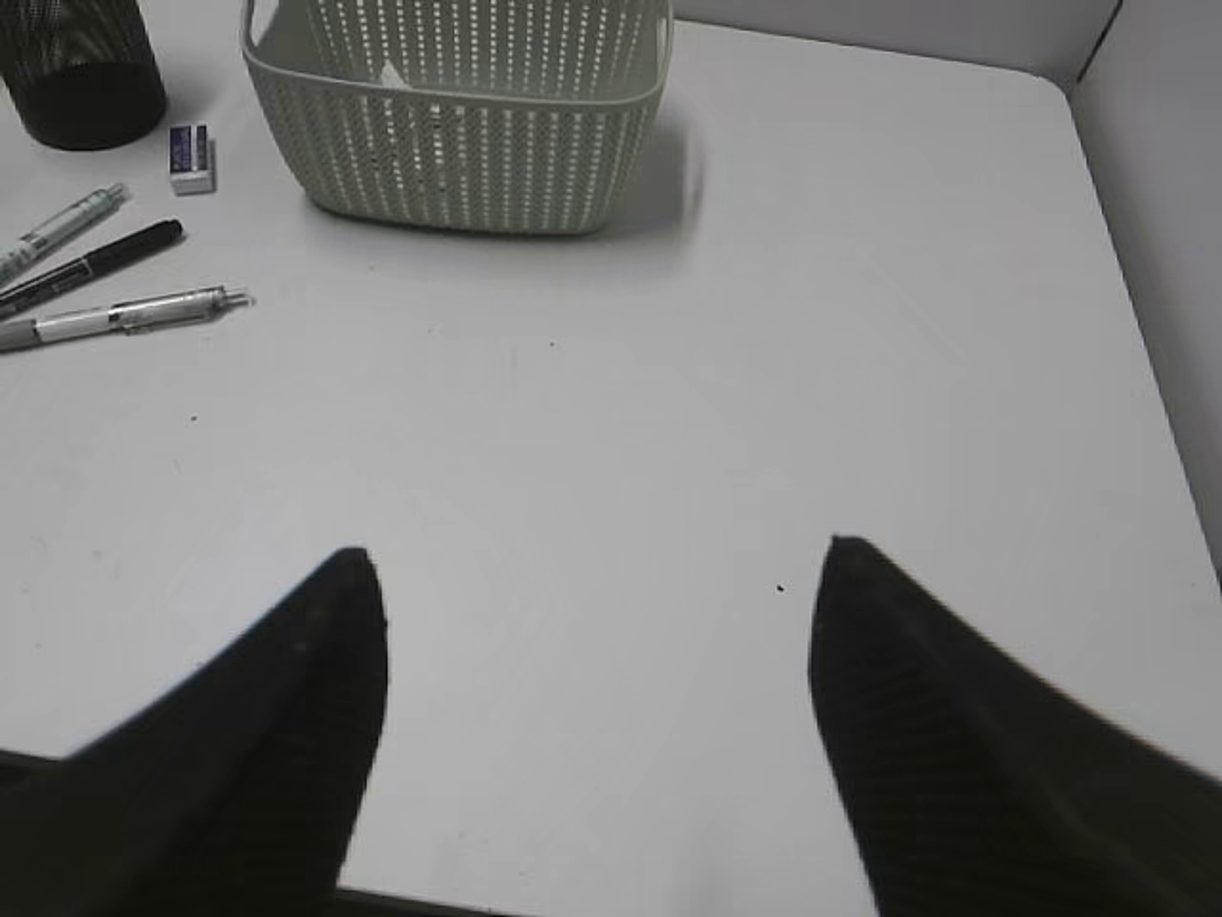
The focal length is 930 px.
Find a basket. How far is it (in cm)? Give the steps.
Position in the image: (461, 113)
Endpoints: (266, 118), (653, 118)
Span in the image = 653 − 266 = 387 px
Actual span ≈ 18.2 cm
Depth = focal length × actual span / span in the image = 930 × 18.2 / 387 = 43.7 cm
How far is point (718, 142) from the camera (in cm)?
57.4
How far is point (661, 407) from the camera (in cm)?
43.7
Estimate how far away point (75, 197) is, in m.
0.494
